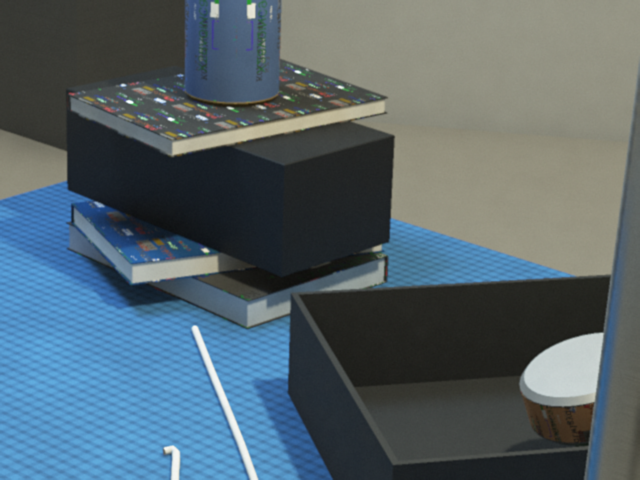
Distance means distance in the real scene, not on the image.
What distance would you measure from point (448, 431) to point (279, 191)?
0.237 metres

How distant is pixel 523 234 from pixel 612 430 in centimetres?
295.9

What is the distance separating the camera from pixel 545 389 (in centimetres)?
117.1

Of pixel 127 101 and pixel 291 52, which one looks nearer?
pixel 127 101

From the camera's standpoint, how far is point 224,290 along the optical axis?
56.49 inches

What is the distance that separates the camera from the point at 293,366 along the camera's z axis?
1299 millimetres

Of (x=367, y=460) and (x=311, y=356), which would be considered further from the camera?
(x=311, y=356)

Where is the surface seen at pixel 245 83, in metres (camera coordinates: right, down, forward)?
(-0.057, -0.120, 1.461)

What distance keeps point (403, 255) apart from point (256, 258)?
194 mm

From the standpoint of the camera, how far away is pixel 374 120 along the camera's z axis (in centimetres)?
436.8

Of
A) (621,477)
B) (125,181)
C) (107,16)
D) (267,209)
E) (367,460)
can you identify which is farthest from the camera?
(107,16)

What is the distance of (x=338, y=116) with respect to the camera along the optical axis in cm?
148.6

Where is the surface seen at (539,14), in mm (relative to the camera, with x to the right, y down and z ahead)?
(486, -499, 4225)

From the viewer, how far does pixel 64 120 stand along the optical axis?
406.3cm

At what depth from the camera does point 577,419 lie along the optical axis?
115.4 centimetres

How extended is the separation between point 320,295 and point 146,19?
9.473ft

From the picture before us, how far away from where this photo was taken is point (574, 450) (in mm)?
1084

